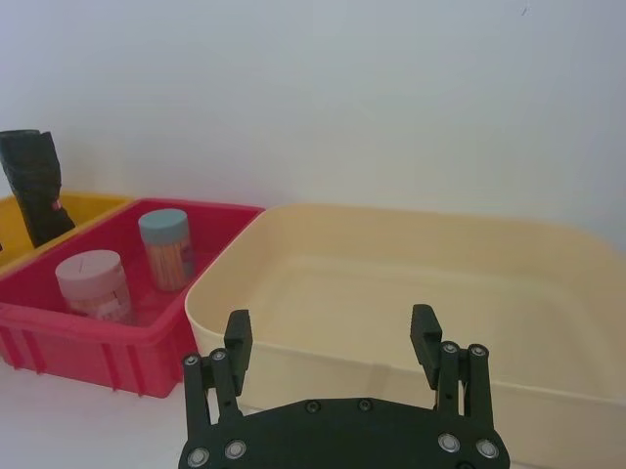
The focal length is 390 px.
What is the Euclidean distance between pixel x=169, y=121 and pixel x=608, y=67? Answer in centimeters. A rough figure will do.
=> Close to 44 centimeters.
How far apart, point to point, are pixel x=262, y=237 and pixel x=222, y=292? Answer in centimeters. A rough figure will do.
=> It comes to 11 centimeters.
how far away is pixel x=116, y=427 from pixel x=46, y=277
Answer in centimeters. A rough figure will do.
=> I'd say 17 centimeters.
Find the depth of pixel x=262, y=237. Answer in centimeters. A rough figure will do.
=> Looks like 43 centimeters.
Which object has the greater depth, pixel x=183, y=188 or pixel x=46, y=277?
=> Pixel x=183, y=188 is further away.
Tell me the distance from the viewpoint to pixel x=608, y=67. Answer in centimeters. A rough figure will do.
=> The camera is 32 centimeters from pixel x=608, y=67.
